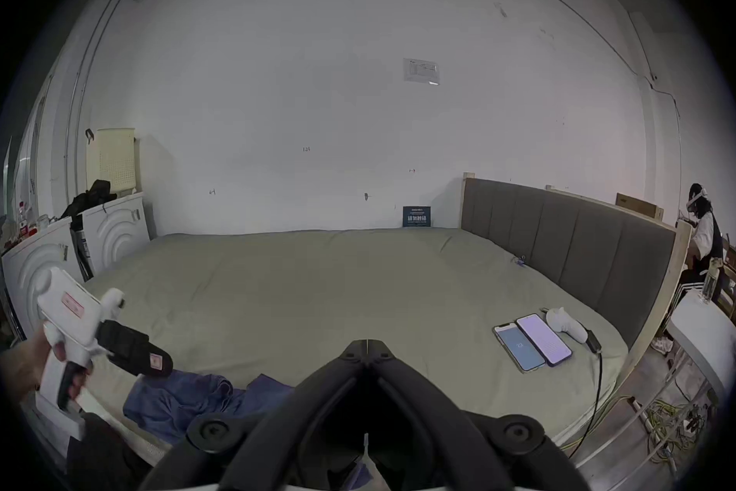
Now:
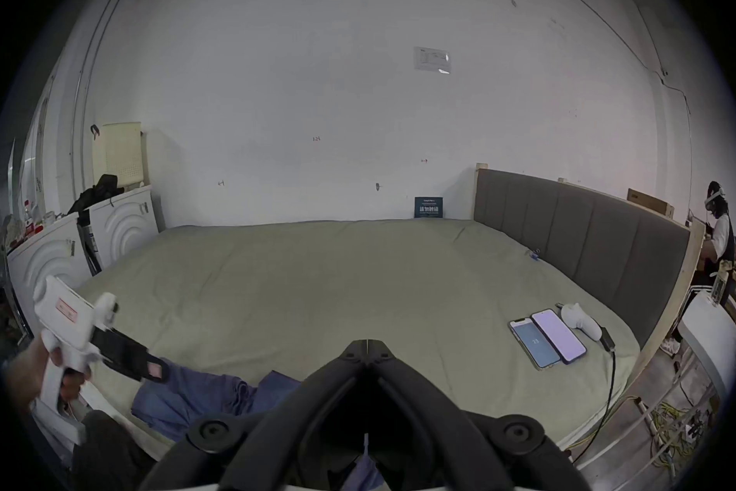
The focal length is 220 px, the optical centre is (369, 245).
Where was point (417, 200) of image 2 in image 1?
[405, 209]
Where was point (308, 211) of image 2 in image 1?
[298, 220]
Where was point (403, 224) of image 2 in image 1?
[392, 233]
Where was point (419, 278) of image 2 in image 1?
[406, 286]
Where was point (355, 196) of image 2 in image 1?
[344, 205]
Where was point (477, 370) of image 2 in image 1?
[461, 374]
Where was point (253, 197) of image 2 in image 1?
[244, 205]
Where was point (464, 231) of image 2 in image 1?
[451, 239]
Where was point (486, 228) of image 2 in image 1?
[473, 236]
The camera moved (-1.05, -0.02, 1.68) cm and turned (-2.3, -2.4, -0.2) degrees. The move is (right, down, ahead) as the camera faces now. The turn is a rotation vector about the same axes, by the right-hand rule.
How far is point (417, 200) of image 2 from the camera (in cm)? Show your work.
Same point in image 1: (405, 209)
Lens distortion: small
Corrected for the turn = (405, 209) rotated by (2.3, 2.4, 0.2) degrees = (415, 200)
Shift in x = 415 - 417 = -2 px, too small to triangulate
Depth by eye ≈ 126.4 cm
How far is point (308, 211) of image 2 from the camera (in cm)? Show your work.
Same point in image 1: (298, 220)
Lens distortion: small
Corrected for the turn = (298, 220) rotated by (2.3, 2.4, 0.2) degrees = (308, 211)
Shift in x = 308 - 308 = 0 px, too small to triangulate
Depth by eye ≈ 124.5 cm
